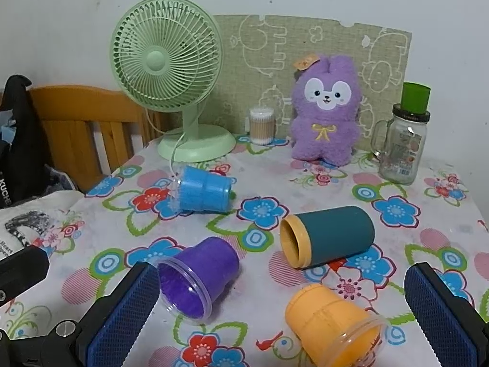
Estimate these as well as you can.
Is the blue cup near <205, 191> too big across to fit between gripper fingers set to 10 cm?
no
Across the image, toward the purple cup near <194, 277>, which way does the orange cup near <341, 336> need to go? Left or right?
left
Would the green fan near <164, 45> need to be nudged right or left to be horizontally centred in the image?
right
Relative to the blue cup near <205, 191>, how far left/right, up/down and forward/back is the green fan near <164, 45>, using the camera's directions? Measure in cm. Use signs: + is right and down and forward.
[-8.5, -23.7, 1.8]
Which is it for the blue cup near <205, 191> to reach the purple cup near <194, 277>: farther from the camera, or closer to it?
closer
